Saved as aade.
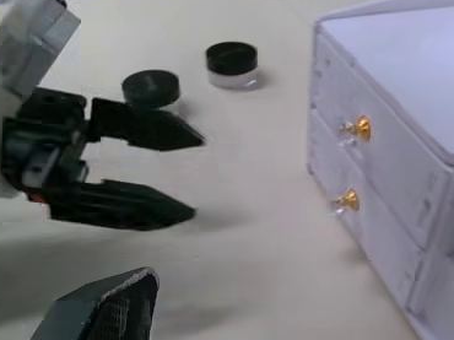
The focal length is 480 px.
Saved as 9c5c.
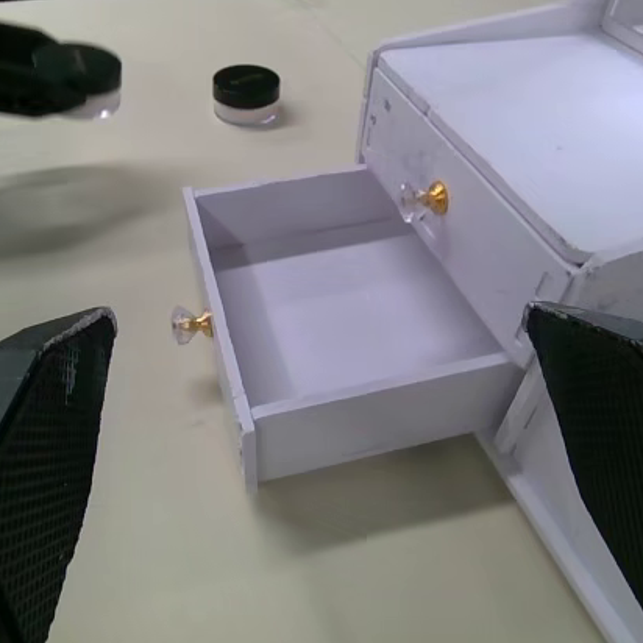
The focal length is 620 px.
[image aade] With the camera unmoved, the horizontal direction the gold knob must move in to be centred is left.
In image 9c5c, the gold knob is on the left.
